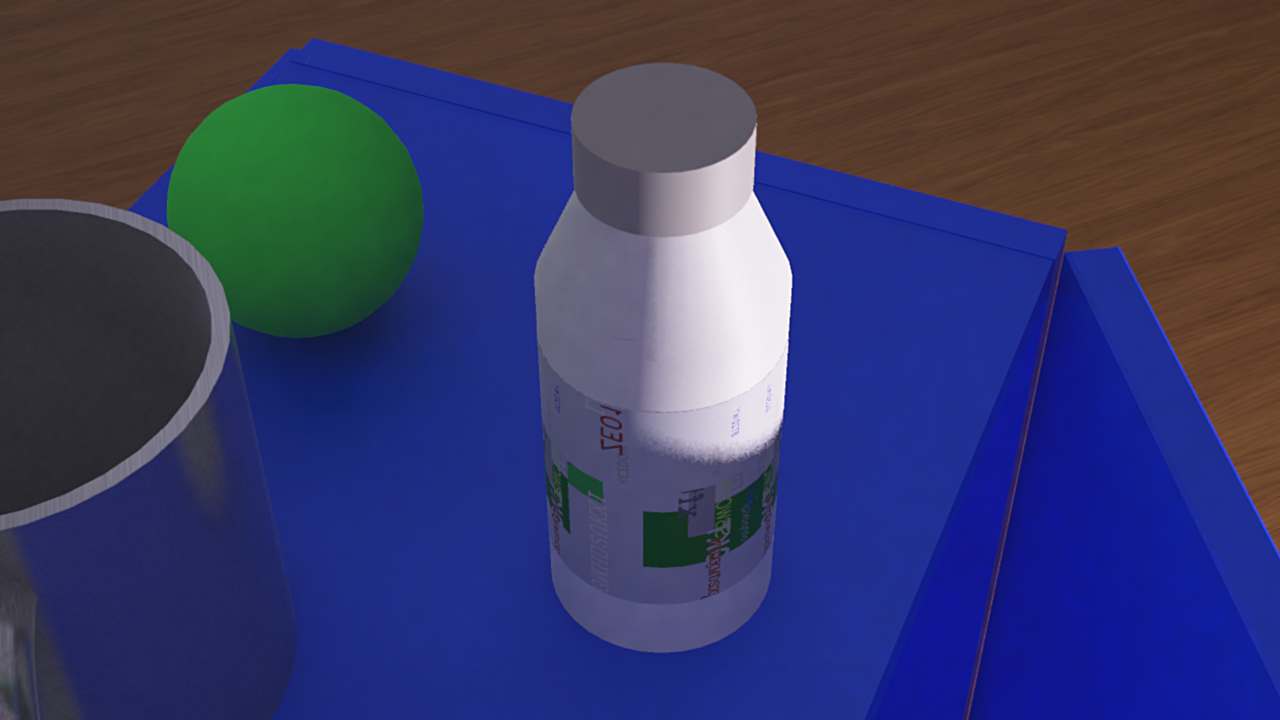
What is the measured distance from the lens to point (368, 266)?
392 millimetres

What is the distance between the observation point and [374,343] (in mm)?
419

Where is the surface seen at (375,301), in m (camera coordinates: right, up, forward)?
(-0.059, 0.013, 0.402)

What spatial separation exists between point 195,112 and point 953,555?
1078mm

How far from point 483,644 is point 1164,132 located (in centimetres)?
119.9

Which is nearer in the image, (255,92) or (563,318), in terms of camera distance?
(563,318)

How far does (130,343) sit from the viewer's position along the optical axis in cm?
34.5

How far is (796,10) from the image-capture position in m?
1.572

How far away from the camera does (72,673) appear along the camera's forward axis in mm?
295

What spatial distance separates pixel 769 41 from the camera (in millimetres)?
1538

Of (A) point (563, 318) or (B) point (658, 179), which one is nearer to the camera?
(B) point (658, 179)

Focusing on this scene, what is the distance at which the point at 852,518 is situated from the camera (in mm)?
379

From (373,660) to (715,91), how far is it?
0.437ft

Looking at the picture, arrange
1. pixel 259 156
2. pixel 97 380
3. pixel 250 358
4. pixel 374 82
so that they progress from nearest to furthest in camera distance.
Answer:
pixel 97 380 → pixel 259 156 → pixel 250 358 → pixel 374 82

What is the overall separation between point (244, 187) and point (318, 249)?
20 mm

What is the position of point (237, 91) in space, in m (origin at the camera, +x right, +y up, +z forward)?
(-0.330, 0.220, 1.488)

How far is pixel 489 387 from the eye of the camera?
40.8cm

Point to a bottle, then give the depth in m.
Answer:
(662, 363), 0.300 m
